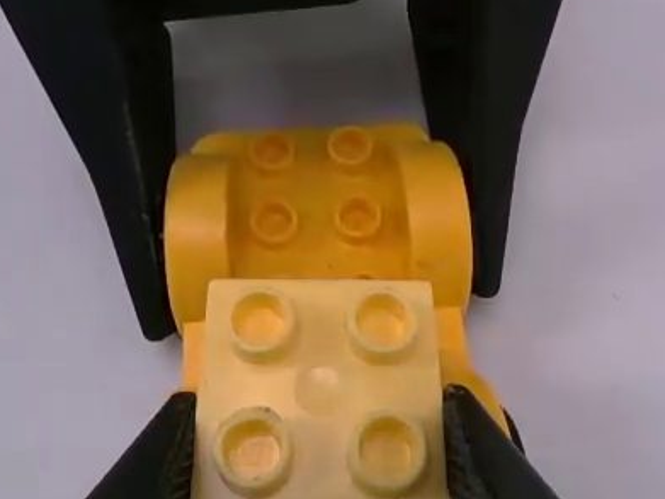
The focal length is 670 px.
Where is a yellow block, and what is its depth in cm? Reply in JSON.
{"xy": [320, 482], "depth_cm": 8.0}
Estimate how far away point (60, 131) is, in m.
0.167
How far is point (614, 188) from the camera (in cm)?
15.5
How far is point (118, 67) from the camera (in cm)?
11.1
